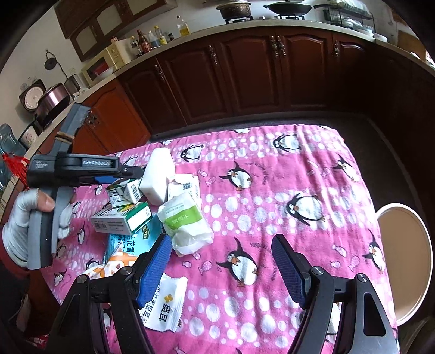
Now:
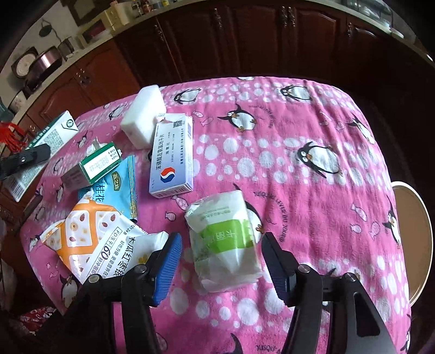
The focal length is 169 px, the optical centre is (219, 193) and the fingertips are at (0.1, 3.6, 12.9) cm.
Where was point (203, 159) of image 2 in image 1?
[210, 218]
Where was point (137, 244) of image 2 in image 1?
[163, 286]
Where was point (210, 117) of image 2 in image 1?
[213, 176]
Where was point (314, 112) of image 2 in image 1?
[302, 161]
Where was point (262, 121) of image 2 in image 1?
[257, 179]
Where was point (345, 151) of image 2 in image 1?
[329, 197]
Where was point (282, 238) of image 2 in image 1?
[272, 278]
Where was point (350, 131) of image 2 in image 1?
[335, 175]
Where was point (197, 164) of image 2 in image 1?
[205, 222]
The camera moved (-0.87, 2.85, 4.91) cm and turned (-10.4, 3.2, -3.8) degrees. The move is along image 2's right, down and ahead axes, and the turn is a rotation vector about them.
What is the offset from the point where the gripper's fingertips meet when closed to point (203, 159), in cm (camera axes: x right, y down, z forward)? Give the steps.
Match in image 1: (210, 218)
Lens distortion: small
Corrected for the turn = (210, 218) rotated by (10.4, -3.2, 3.8) degrees = (200, 186)
Parallax in y = 186 - 159 = 27 px
Pixels from centre = 186 - 193 = -7 px
Depth = (focal length * move down - pixels from centre * move ahead) / parallax = (169 * 2.85 - (-7) * 4.91) / 27 = (481.65 - (-34.37)) / 27 = 516.02 / 27 = 19.1 cm
Right of the camera = (x - centre x) * depth / focal length = (203 - 219) * 19.1 / 169 = -1.8 cm
Down from the camera = (y - centre y) * depth / focal length = (159 - 193) * 19.1 / 169 = -3.8 cm
From the fingertips = (right, down, depth) - fingertips = (-1.8, -3.8, 19.1) - (0.1, 3.6, 12.9) = (-1.9, -7.4, 6.2) cm
Is that point where the fingertips would close? no
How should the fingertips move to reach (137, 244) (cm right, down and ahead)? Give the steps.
Match in image 1: (163, 286)
Lens distortion: too large to triangulate
Depth by eye: about 14.1 cm
Right of the camera: about -7.7 cm
Down from the camera: about 4.8 cm
From the fingertips = (right, down, depth) - fingertips = (-7.7, 4.8, 14.1) - (0.1, 3.6, 12.9) = (-7.8, 1.2, 1.2) cm
Is that point where the fingertips would close? no
